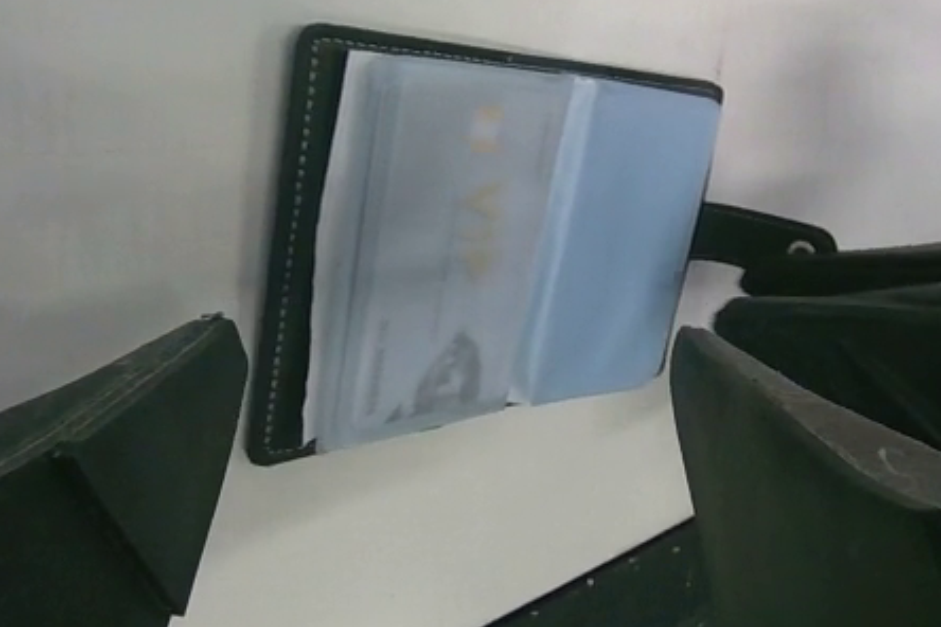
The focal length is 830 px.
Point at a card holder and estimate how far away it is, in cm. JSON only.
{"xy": [482, 225], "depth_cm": 21.8}
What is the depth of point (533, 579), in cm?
29.2
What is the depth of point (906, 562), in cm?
6.6
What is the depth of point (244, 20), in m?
0.168
